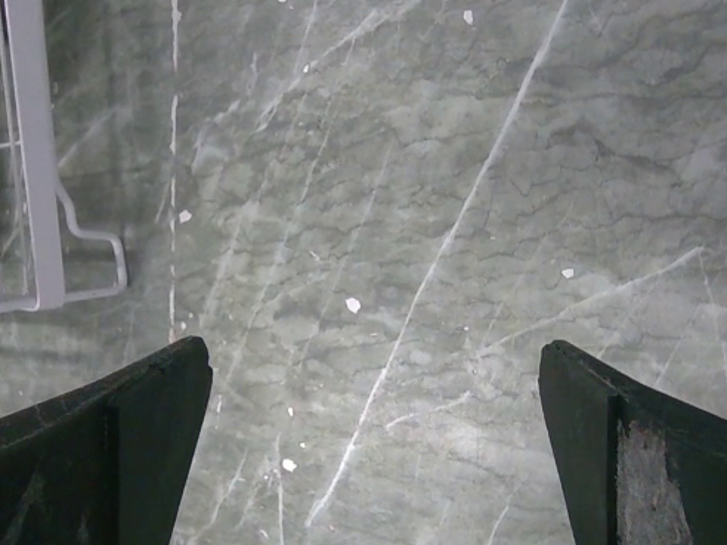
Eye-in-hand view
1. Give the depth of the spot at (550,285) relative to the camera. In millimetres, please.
222mm.
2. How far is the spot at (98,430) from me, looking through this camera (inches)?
3.7in.
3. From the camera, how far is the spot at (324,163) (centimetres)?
26.9cm.
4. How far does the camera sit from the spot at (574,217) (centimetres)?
21.5cm.
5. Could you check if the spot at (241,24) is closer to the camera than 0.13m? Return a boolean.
False
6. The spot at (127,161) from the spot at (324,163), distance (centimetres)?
13.3cm.
